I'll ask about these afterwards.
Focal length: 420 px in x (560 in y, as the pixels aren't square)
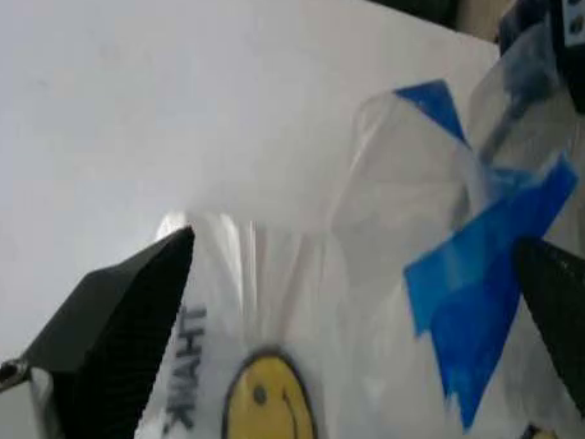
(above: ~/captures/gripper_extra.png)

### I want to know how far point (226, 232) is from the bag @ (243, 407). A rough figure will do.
About 5 inches

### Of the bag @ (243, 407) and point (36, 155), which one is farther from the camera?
Point (36, 155)

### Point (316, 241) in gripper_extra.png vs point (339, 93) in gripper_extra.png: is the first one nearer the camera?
Yes

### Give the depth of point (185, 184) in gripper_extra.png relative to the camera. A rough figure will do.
About 19 inches

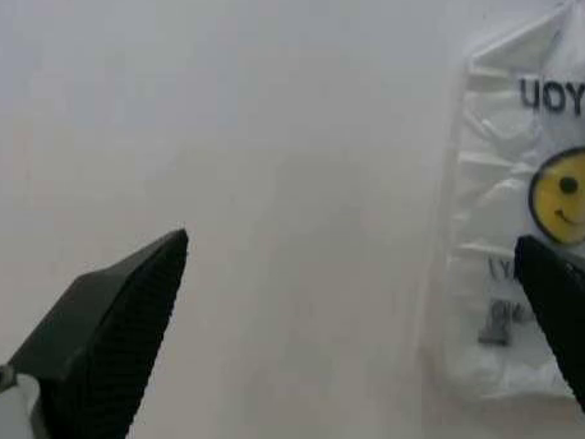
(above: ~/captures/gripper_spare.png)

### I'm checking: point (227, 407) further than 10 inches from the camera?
Yes

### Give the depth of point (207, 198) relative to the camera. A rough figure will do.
About 19 inches

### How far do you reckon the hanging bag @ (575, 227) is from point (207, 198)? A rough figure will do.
About 17 inches

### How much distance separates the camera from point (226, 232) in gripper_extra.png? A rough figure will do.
About 16 inches

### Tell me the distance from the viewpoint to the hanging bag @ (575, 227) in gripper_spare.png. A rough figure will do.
About 18 inches

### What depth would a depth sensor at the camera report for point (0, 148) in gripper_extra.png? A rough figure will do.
About 18 inches

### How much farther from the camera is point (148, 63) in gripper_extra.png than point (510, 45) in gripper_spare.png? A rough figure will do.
4 inches

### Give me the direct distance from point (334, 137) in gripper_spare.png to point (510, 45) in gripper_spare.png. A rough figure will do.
About 8 inches

